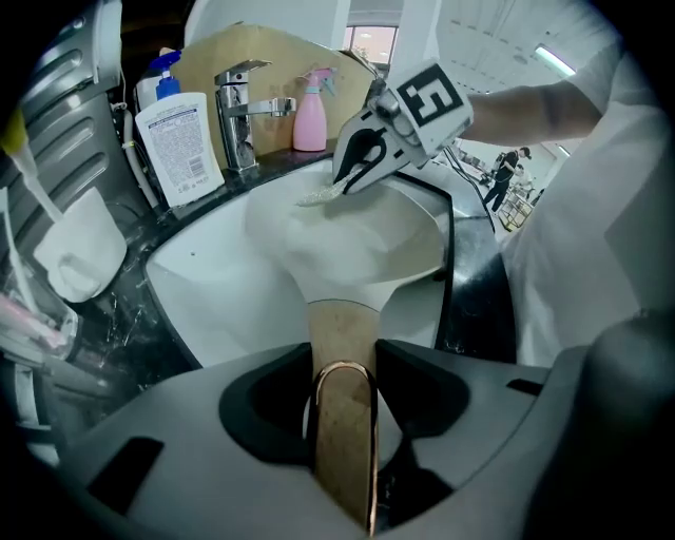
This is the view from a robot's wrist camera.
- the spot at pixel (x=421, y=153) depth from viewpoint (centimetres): 15.7
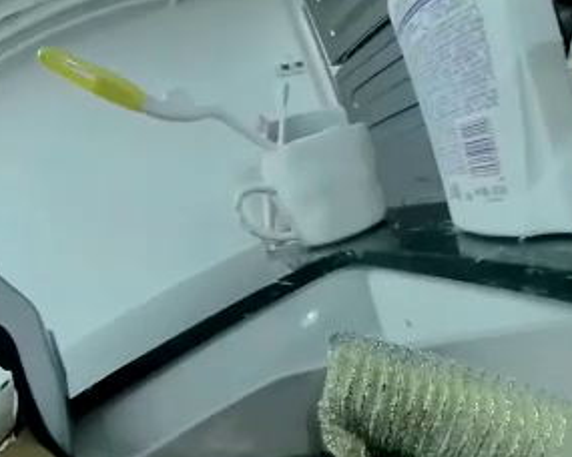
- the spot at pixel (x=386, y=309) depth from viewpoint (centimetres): 20.9
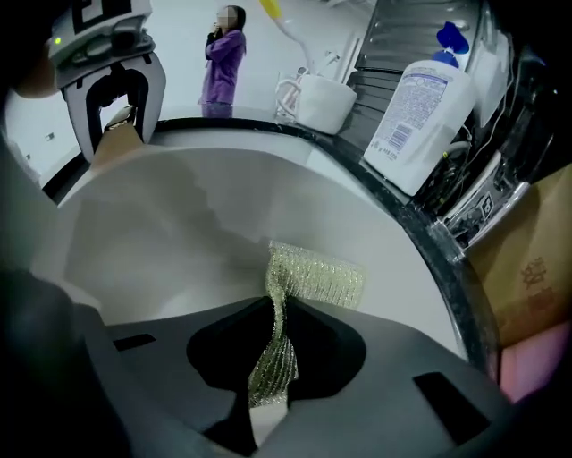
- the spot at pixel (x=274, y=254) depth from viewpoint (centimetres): 11.6
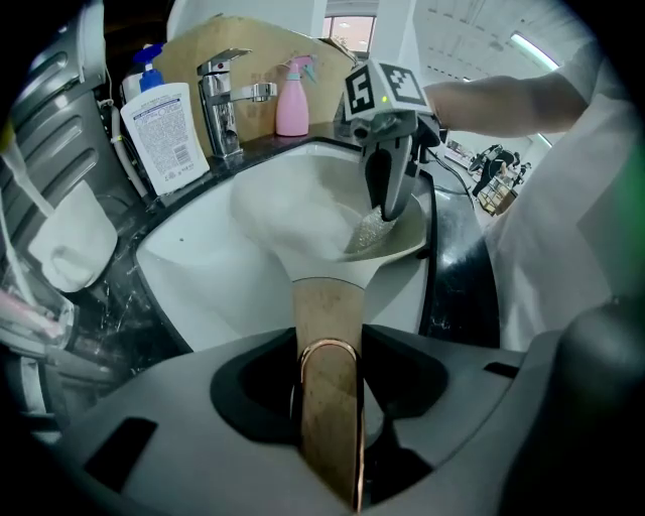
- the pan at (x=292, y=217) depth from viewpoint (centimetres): 27.6
